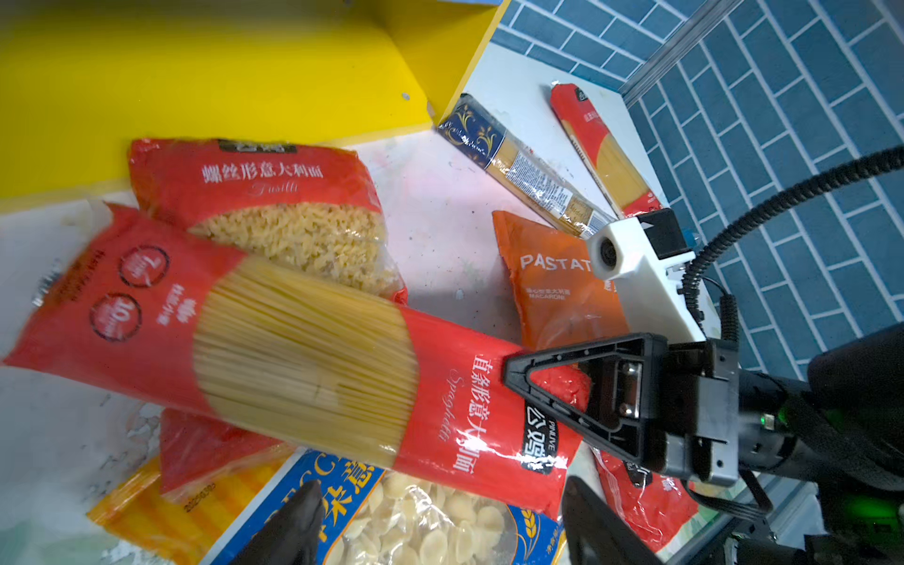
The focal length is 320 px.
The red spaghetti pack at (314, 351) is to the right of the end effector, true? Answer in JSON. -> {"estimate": false}
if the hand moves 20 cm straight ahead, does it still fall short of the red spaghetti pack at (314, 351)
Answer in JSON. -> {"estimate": false}
